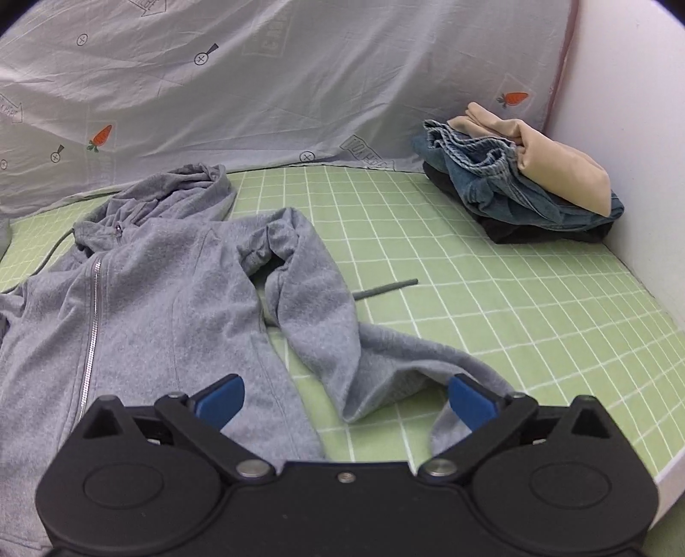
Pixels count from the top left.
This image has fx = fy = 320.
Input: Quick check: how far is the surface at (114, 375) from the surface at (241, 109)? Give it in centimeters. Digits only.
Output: 52.6
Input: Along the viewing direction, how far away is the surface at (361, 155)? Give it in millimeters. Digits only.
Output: 588
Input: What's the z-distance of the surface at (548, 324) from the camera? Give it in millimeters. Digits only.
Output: 293
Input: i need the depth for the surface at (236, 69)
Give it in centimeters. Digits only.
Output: 45.2
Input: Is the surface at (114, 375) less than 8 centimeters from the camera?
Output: No.
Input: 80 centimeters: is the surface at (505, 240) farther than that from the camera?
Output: No.
